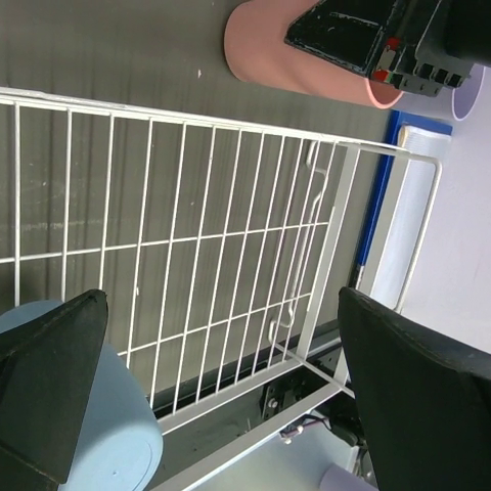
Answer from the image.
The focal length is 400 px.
Were both items moved onto the same ray from the camera without changing their distances, which would be the occluded one, the light blue cup near column 118, row 452 or the pink cup near column 259, row 56?
the pink cup
Relative to the light blue cup near column 118, row 452, does the gripper go toward or away from it when sliding slightly right in the camera's view?
away from
In the camera image, which way does the gripper travel when it goes straight from the light blue cup near column 118, row 452 over to the pink cup near column 259, row 56: left or right?
right
If the photo is cropped starting at the lower edge, would the light blue cup near column 118, row 452 be removed before the pink cup near column 259, row 56?
yes
